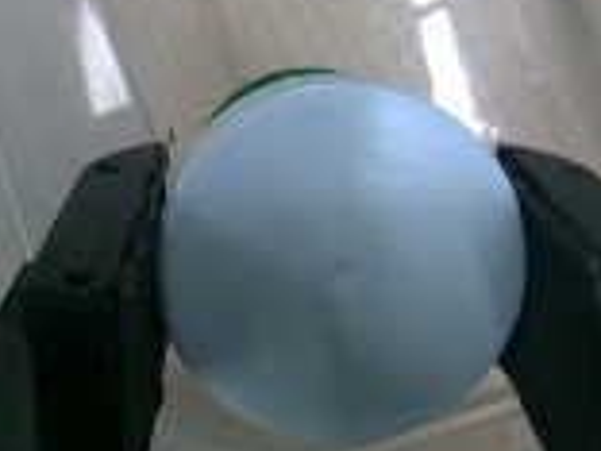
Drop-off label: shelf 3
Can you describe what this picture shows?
A smooth, round, pale blue-grey object with a bit of green behind its top edge is held between two black gripper jaws above a shiny, light-coloured surface.
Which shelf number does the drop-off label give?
The label gives shelf 3.
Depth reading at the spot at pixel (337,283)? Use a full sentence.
The z-distance from the camera to the spot at pixel (337,283) is 8.8 cm.
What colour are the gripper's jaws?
Black
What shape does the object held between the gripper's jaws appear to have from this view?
It appears round, like a circle.
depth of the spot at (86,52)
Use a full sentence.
The camera is separated from the spot at (86,52) by 18.4 cm.
